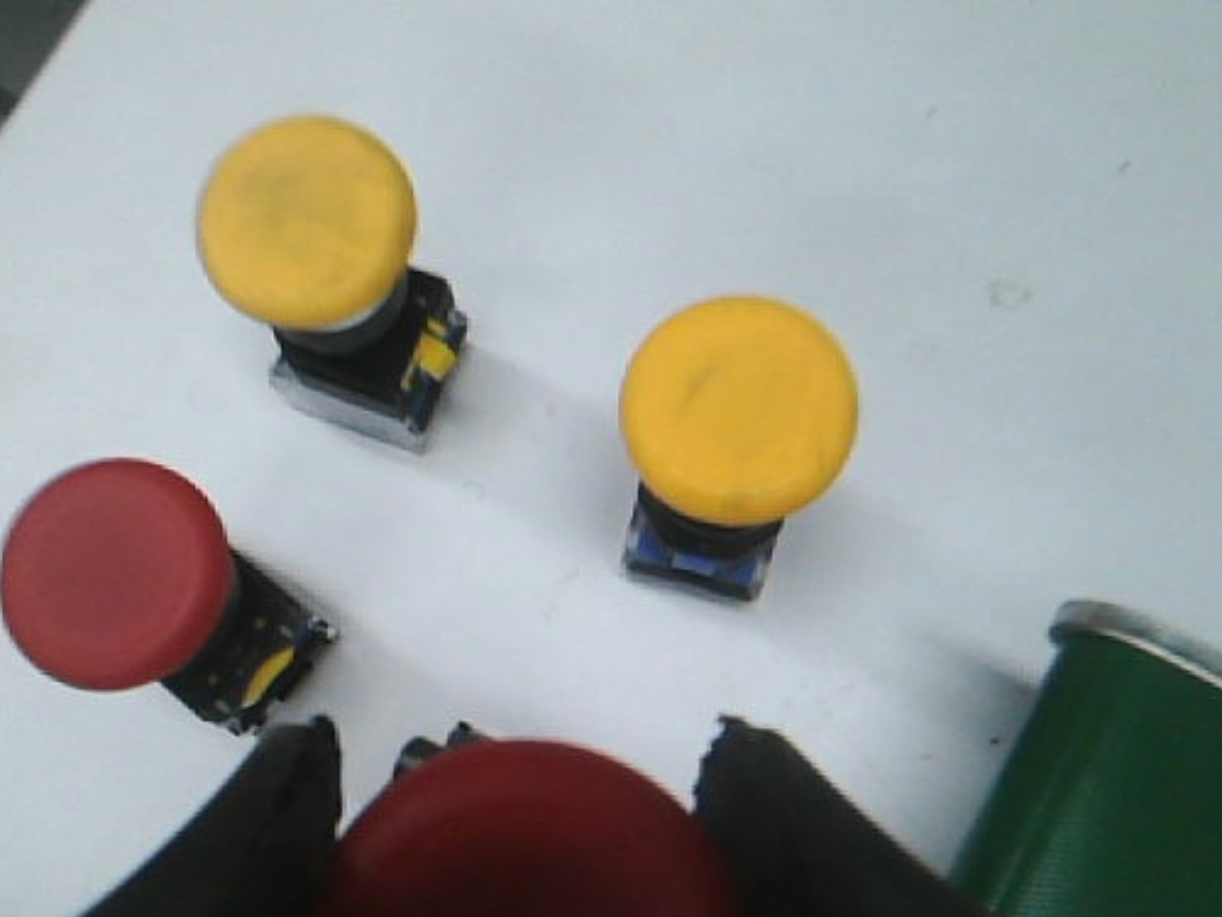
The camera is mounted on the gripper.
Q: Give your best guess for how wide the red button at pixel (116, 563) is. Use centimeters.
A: 3.8 cm
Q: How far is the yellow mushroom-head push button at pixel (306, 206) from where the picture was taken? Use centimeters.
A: 20.5 cm
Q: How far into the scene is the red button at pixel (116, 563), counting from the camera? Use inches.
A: 7.7 in
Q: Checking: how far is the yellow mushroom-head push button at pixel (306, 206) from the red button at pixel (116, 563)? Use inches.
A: 2.7 in
